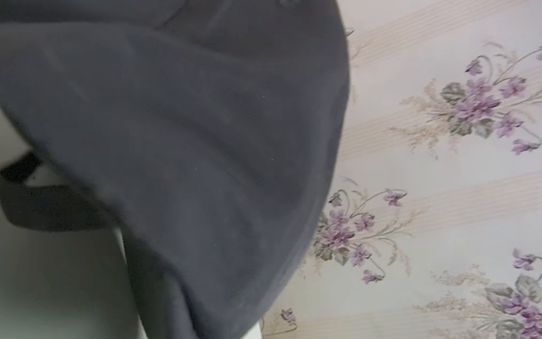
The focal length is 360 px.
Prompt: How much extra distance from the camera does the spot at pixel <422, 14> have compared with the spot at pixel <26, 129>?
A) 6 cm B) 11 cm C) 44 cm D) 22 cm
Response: C) 44 cm

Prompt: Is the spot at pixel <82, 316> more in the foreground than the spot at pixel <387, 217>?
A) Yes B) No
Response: A) Yes

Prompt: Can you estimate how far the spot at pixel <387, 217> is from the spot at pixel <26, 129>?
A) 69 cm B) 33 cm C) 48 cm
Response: C) 48 cm

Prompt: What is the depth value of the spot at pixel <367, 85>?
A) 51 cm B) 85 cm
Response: A) 51 cm

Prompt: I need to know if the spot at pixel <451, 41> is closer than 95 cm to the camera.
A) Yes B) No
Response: A) Yes

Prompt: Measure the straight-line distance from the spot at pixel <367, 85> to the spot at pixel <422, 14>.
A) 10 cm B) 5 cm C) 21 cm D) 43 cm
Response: A) 10 cm

